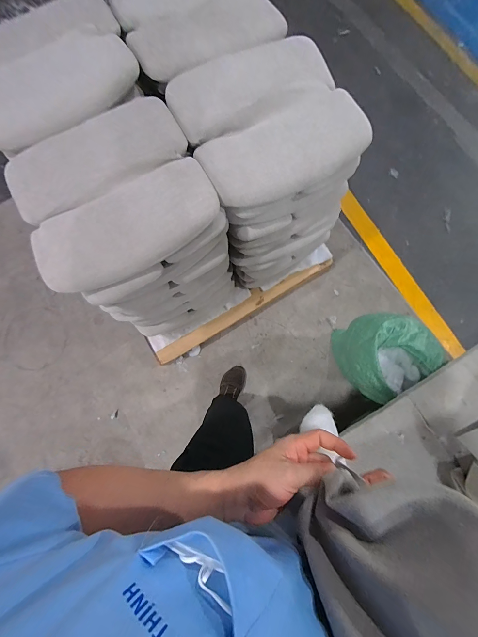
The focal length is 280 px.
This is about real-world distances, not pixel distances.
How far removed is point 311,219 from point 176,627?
3.138 feet

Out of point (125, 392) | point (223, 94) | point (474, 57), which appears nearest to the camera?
point (223, 94)

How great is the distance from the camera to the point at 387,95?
1785 mm

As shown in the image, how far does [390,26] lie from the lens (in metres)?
1.925

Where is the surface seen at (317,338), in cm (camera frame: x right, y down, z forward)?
(39.5, 9.9, 139.2)

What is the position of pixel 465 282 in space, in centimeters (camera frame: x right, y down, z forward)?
(122.7, -19.6, 149.6)

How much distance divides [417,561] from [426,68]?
2747 millimetres

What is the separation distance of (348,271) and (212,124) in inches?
42.32

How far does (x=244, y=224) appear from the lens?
0.808m

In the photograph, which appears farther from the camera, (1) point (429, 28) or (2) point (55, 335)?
(1) point (429, 28)

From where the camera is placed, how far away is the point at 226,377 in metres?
1.315

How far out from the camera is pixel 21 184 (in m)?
0.677

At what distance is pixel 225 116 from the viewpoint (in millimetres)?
712

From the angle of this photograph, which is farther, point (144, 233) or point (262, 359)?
point (262, 359)

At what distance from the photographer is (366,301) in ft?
4.909

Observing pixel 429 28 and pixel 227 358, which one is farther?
pixel 429 28

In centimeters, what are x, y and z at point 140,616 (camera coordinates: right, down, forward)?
(-6.0, 18.2, 16.8)

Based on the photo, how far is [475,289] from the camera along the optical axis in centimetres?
147.5

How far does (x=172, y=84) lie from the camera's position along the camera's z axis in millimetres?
732

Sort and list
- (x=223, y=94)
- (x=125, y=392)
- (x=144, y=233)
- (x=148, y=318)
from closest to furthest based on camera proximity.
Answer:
(x=144, y=233), (x=223, y=94), (x=148, y=318), (x=125, y=392)

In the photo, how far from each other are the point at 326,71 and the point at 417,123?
135.4 cm

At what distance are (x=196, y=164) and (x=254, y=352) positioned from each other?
910 millimetres

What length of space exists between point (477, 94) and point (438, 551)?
2630 millimetres
